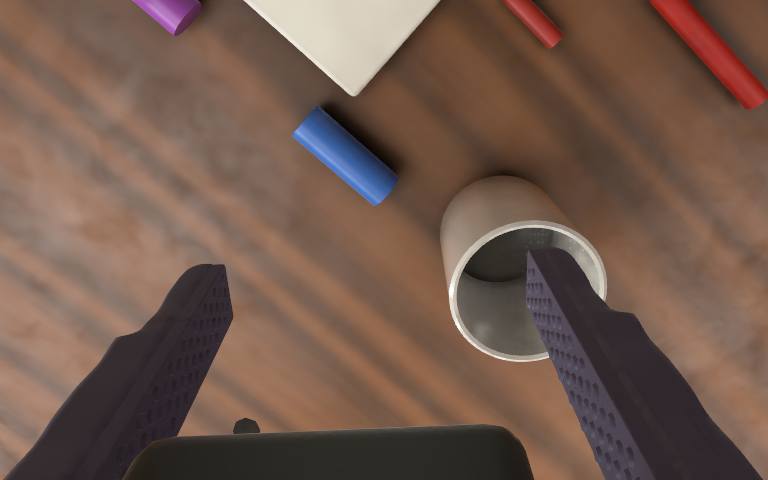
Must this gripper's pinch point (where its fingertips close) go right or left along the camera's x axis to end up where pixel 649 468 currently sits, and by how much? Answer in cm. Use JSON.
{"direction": "right", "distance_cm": 4.0}

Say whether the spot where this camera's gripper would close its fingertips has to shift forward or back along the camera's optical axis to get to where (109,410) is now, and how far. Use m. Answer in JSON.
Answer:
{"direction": "back", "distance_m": 0.062}

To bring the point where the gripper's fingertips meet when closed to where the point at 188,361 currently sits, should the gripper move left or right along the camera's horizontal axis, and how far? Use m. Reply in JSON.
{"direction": "left", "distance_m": 0.040}

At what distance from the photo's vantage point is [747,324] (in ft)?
1.490

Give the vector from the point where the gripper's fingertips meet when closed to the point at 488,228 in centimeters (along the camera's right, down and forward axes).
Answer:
(5.8, -1.8, 16.0)

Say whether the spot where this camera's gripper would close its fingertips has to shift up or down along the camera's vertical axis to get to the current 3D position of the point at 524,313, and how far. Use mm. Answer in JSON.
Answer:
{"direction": "down", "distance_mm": 35}

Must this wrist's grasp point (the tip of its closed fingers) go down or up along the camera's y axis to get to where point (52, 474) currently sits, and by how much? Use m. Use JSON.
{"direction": "down", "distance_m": 0.023}

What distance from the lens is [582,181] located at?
1.365 ft

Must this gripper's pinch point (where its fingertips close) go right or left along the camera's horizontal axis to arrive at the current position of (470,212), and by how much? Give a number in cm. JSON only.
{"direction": "right", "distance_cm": 5.4}

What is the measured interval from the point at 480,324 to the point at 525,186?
0.303ft

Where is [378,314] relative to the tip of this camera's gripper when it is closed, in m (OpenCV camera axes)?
(-0.002, 0.043, 0.286)

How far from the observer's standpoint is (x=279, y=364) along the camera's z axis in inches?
18.54

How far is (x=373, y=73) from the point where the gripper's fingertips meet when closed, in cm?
23.9

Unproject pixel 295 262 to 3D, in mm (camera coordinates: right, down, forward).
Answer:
(-63, 16, 440)

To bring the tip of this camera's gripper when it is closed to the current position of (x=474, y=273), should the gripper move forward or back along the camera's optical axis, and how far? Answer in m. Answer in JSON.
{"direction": "forward", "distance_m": 0.267}

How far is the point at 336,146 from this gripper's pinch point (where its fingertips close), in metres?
0.228

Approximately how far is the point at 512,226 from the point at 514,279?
123mm

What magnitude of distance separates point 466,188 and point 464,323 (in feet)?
0.341

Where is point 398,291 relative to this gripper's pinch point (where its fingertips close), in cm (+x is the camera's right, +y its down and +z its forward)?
(1.2, 2.6, 27.9)

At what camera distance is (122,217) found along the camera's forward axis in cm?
42.9
